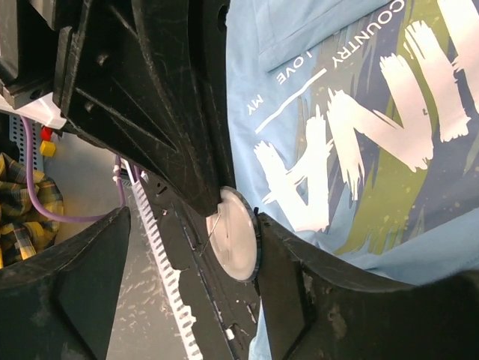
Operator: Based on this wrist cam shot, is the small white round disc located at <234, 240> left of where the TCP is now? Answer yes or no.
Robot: No.
